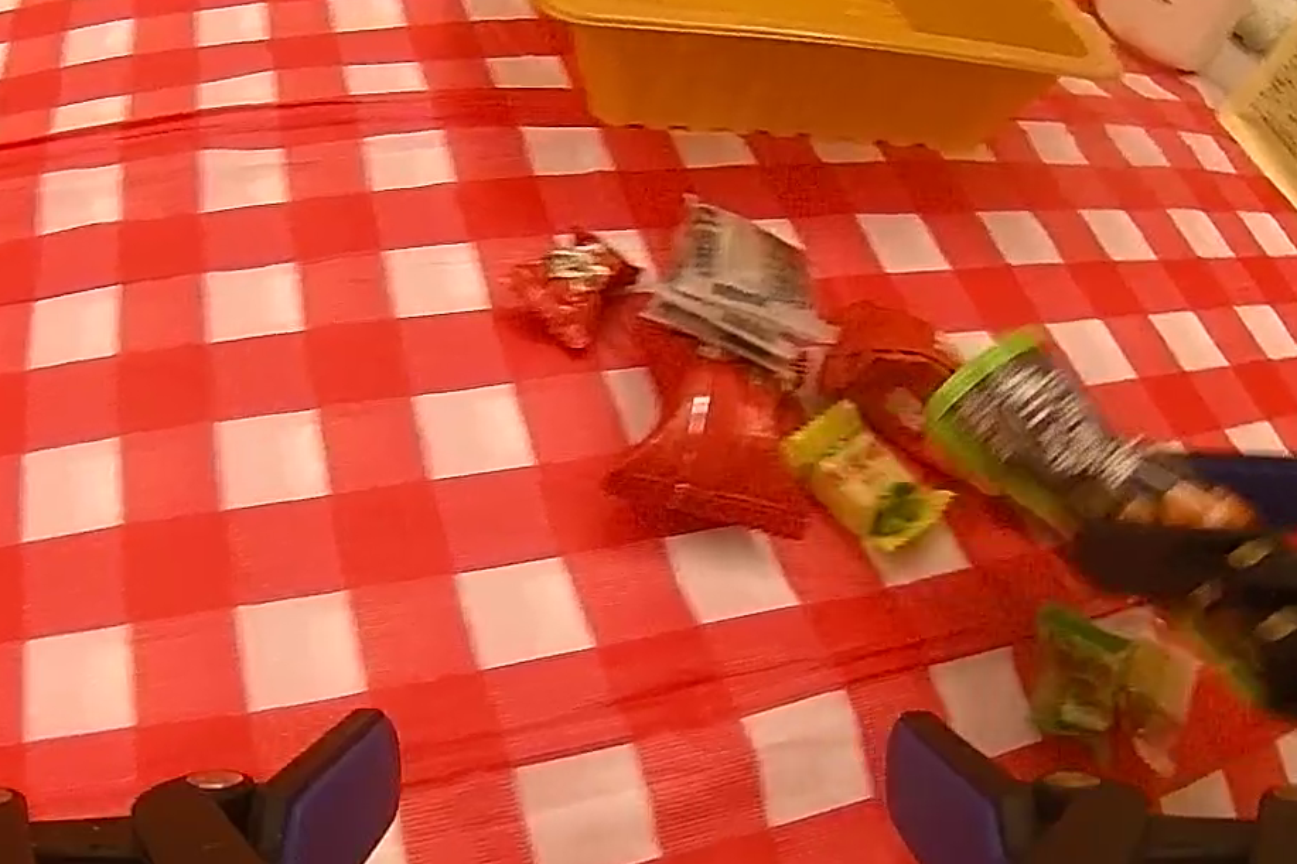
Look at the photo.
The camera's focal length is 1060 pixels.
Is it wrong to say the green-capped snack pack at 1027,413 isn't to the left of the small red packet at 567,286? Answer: no
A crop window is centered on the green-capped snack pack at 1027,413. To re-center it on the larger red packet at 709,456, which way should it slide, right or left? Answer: left
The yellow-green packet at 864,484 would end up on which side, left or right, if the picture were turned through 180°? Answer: left
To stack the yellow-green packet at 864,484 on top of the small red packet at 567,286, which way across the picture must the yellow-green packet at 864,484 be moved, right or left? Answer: left
